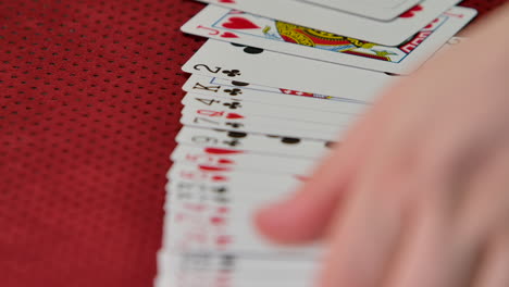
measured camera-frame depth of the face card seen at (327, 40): 19.1 inches.
